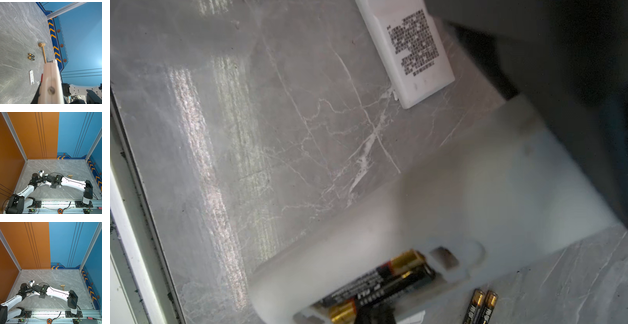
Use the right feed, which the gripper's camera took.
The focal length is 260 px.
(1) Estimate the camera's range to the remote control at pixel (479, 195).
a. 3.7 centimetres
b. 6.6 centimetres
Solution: b. 6.6 centimetres
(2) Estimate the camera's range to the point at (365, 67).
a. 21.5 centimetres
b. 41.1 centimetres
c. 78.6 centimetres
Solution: a. 21.5 centimetres
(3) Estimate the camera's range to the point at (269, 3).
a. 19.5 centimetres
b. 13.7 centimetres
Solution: a. 19.5 centimetres
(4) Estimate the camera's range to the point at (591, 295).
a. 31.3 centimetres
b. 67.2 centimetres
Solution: a. 31.3 centimetres
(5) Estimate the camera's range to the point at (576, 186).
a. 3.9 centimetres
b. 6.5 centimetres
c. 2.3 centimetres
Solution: b. 6.5 centimetres
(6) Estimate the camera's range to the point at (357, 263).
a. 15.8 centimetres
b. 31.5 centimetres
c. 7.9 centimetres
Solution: c. 7.9 centimetres
